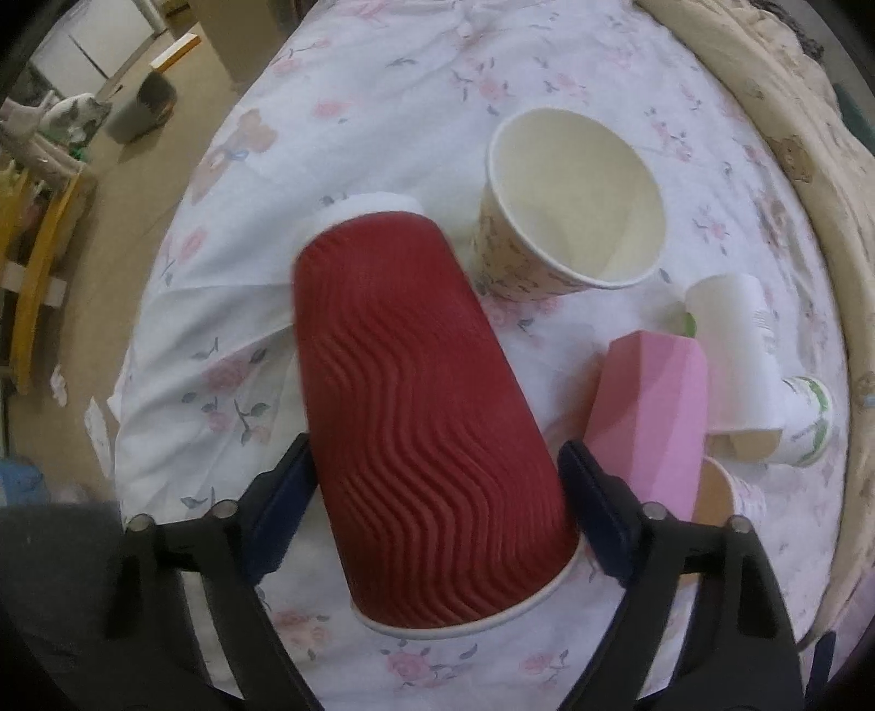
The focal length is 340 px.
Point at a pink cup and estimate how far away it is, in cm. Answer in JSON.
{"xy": [648, 420], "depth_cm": 11.1}
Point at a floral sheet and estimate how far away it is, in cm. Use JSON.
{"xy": [384, 94], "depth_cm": 15.4}
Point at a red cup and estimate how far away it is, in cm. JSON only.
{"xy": [454, 529], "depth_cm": 7.0}
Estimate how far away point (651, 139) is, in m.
0.180
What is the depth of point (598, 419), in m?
0.133
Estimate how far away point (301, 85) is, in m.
0.145
